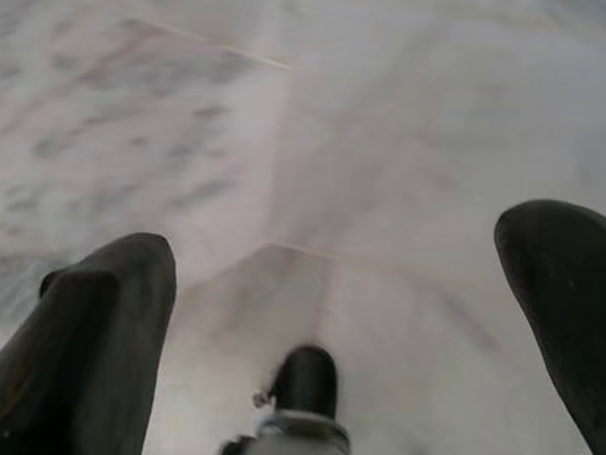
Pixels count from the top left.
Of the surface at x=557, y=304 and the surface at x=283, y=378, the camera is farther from the surface at x=283, y=378.
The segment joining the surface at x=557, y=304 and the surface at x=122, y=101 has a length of 660 millimeters.
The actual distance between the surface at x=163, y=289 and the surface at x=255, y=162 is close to 569 millimeters.
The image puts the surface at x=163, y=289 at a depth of 87 millimeters.
